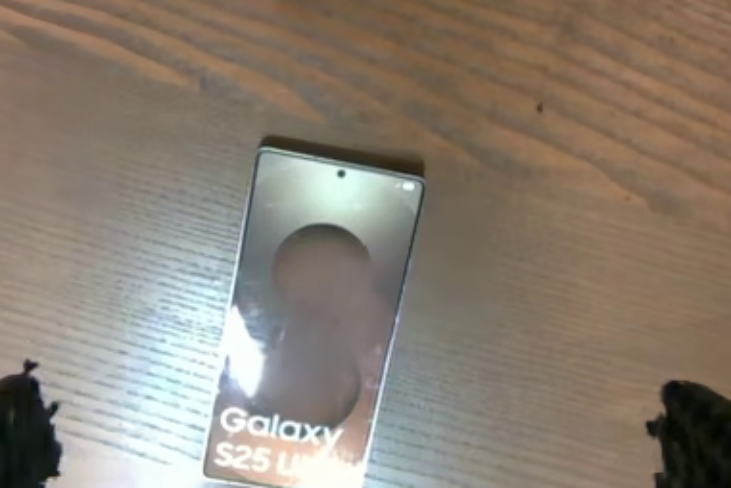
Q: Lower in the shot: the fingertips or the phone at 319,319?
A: The fingertips.
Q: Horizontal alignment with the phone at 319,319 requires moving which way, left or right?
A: Left.
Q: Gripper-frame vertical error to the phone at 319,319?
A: Down: 4.2 inches.
